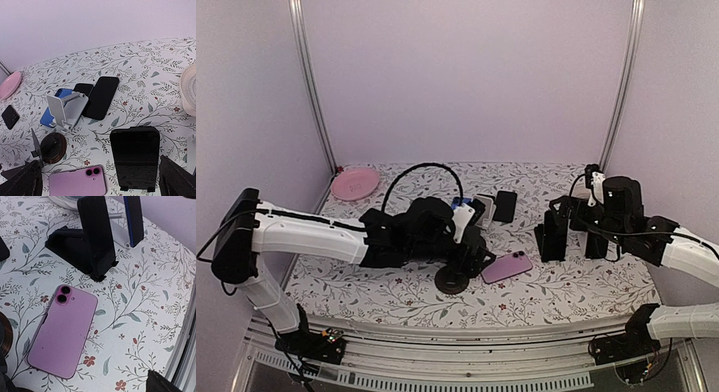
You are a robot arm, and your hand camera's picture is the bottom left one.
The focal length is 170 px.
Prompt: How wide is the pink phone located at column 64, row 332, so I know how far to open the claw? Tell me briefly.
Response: Approximately 6.8 cm.

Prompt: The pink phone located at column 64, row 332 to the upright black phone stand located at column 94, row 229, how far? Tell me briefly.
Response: Around 16.7 cm, point to point.

